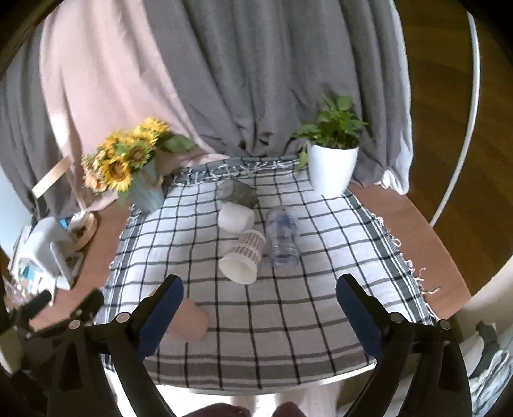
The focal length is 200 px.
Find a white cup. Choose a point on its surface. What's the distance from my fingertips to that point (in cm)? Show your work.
Where the fingertips would meet: at (260, 275), depth ≈ 12.9 cm
White cup: at (239, 265), depth ≈ 34.0 cm
Ahead = object depth − fingertip depth = 34.0 − 12.9 = 21.1 cm
Right of the fingertips ≈ -3.5 cm
Down from the fingertips ≈ 4.3 cm
Distance = √(ahead² + right² + down²) = √(21.1² + (-3.5)² + 4.3²) = 21.8 cm
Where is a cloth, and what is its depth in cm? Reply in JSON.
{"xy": [278, 332], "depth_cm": 29.6}
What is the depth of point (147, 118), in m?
0.475
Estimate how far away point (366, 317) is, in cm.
7.0
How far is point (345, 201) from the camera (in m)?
0.514
